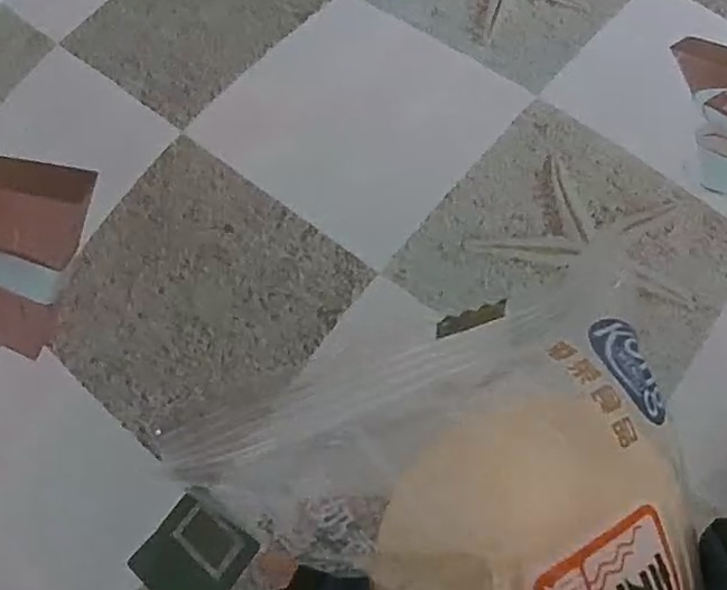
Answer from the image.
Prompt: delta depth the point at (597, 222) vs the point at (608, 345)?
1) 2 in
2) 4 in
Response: 1

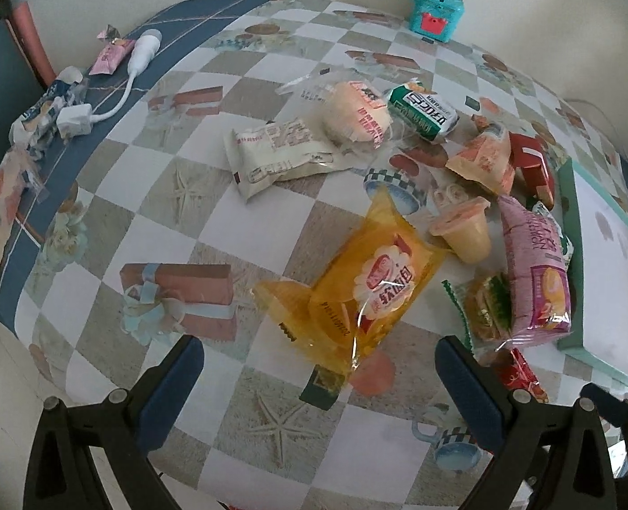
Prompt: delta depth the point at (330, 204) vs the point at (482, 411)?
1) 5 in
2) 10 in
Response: 1

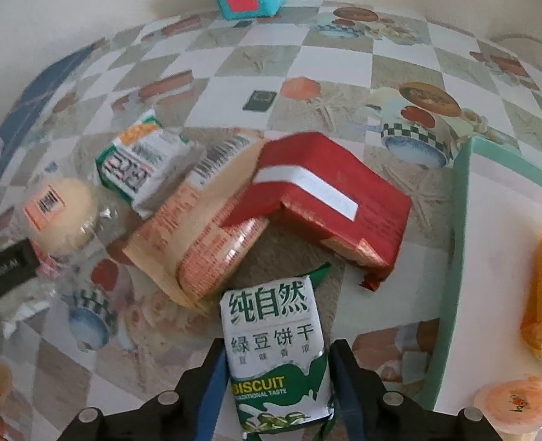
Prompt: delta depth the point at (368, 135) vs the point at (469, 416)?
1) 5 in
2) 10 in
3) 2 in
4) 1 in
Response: 1

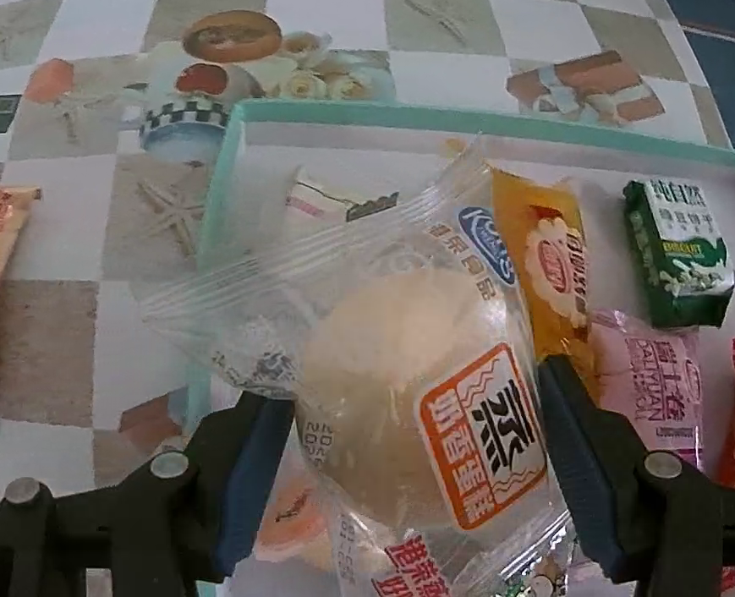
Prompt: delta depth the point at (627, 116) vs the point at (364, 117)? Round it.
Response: 2 in

